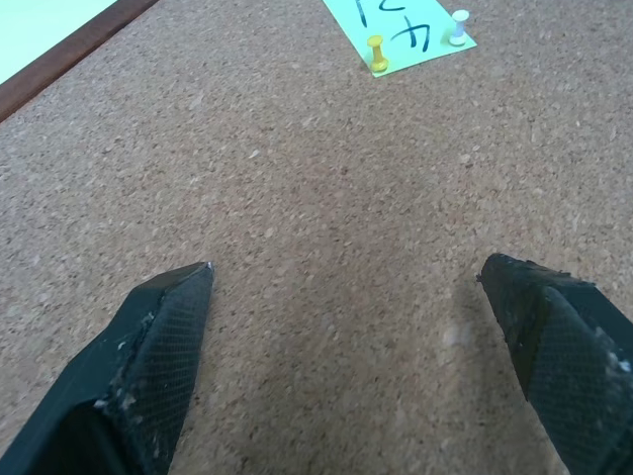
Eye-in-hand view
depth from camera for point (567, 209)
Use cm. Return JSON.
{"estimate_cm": 13.1}
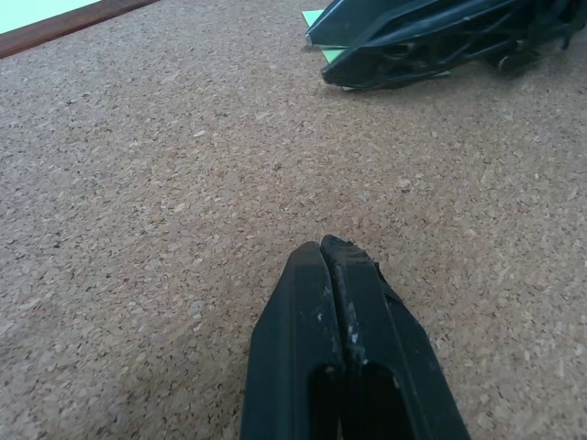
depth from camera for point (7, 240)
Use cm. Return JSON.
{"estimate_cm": 11.0}
